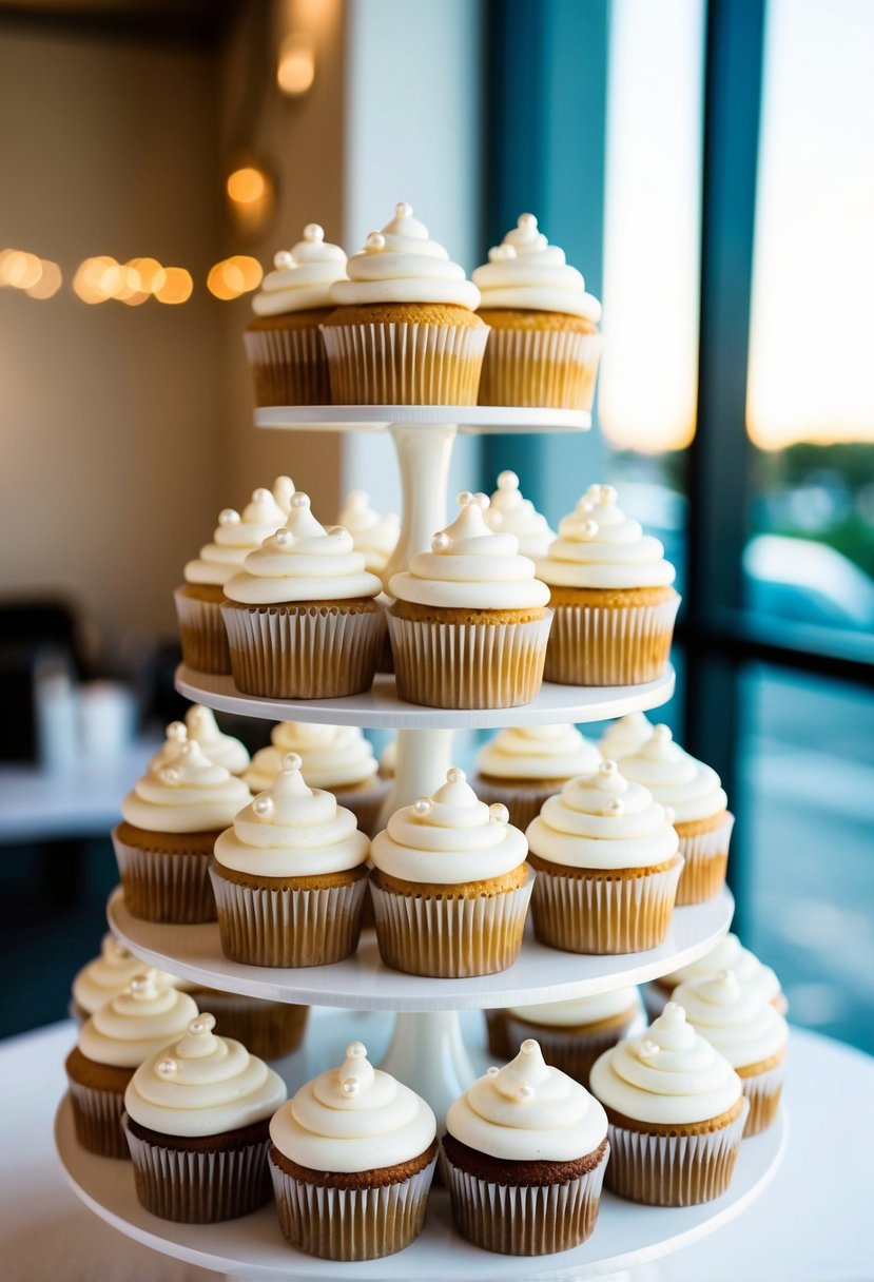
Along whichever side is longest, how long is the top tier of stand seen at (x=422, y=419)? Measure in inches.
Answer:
It's 6 inches long.
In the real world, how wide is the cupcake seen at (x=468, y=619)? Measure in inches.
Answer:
My estimate is 3 inches.
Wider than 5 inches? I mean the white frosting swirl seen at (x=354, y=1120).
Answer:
No.
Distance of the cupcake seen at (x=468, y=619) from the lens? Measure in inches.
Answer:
Estimated at 33 inches.
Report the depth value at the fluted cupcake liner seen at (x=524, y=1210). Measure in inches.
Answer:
The camera is 32 inches from the fluted cupcake liner seen at (x=524, y=1210).
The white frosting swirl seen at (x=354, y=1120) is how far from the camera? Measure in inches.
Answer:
Roughly 32 inches.
